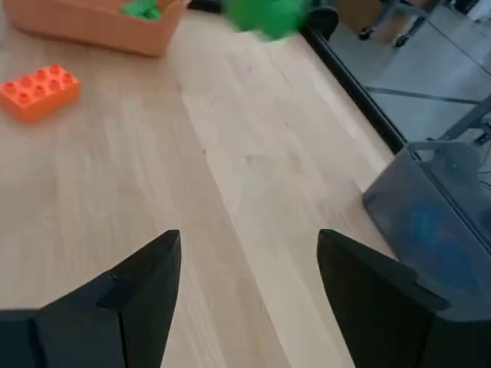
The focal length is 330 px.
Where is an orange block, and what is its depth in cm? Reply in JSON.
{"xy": [32, 96], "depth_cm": 28.4}
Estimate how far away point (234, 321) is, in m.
0.247
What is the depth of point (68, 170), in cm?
27.6
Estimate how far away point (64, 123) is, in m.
0.304
